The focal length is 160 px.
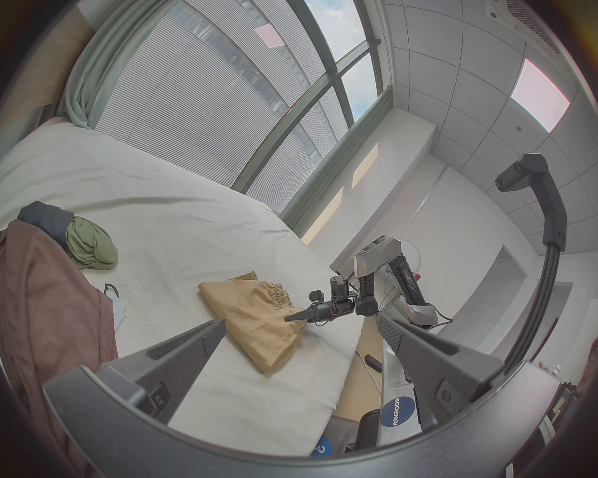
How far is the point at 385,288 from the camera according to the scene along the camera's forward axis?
249.3 cm

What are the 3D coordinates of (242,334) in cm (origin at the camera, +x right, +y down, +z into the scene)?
(-11.4, 19.6, 29.0)

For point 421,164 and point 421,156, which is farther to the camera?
point 421,164

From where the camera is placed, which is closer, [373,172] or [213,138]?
[213,138]

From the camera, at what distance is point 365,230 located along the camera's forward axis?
7.475 ft

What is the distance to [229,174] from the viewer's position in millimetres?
1391

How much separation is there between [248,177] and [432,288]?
3.114 m

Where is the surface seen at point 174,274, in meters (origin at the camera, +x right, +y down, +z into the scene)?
(-0.293, 0.083, 0.319)

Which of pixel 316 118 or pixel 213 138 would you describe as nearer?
pixel 213 138

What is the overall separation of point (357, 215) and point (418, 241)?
4.206 feet

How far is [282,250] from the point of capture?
0.948m

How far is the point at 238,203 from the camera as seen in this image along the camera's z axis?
113.6 centimetres

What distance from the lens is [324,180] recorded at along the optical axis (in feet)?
7.088

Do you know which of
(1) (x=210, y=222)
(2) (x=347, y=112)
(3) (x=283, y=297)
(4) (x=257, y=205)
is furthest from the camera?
(2) (x=347, y=112)

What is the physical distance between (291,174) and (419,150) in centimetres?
189.5

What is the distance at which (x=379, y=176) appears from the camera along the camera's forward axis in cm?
203.3

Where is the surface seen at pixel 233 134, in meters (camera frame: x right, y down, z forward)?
(-0.544, -0.870, 1.148)

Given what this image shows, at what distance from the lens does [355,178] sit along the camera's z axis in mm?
2173

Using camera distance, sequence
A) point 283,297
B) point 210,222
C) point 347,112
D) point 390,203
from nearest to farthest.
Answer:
1. point 283,297
2. point 210,222
3. point 347,112
4. point 390,203

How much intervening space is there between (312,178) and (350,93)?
1.260 m

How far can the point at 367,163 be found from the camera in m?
2.114

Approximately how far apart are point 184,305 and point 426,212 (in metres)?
3.244

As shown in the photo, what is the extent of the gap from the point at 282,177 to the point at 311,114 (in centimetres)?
77.0
